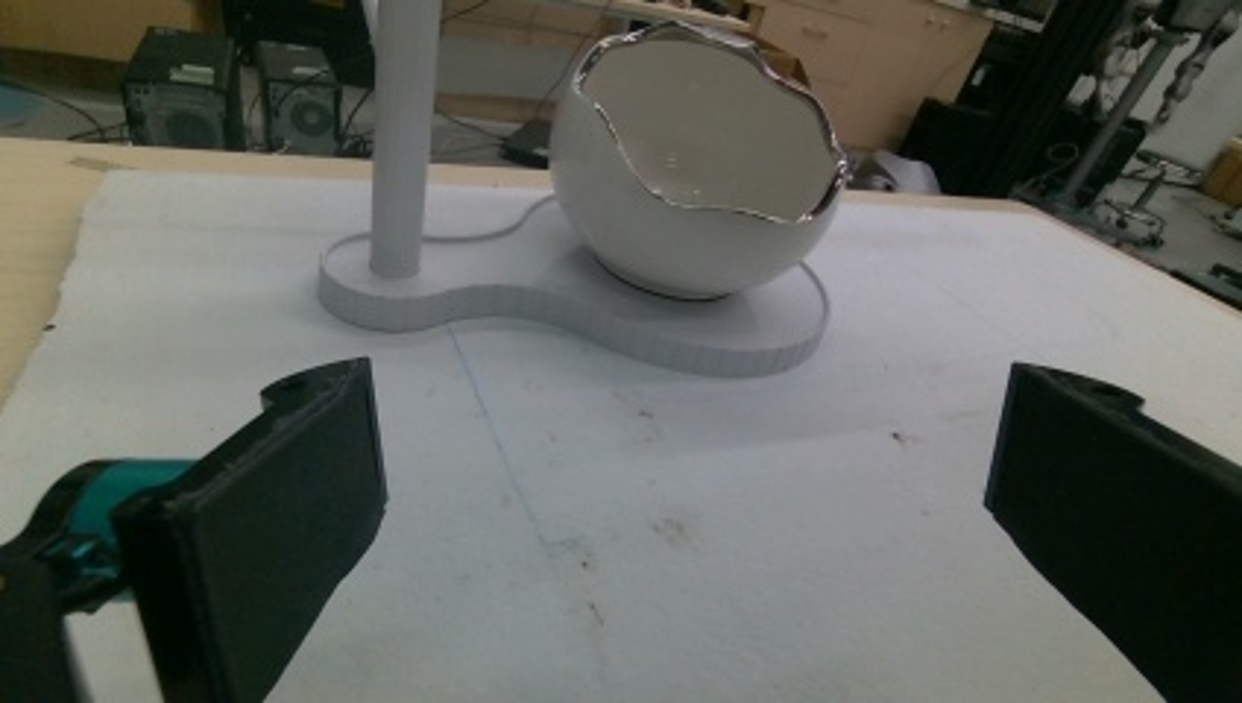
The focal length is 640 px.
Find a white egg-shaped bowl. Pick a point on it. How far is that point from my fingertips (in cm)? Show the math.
Where the fingertips would meet: at (675, 393), depth ≈ 11.4 cm
White egg-shaped bowl: at (701, 171), depth ≈ 34.3 cm
Forward = object depth - fingertip depth = 34.3 - 11.4 = 22.9 cm
Right of the fingertips ≈ 3.3 cm
Down from the fingertips ≈ -10.5 cm
Total distance = √(forward² + right² + down²) = √(22.9² + 3.3² + (-10.5)²) = 25.4 cm
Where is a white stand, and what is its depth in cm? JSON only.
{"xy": [528, 273], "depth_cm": 29.1}
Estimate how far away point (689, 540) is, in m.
0.20
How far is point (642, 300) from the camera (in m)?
0.30
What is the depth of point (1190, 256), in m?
3.02
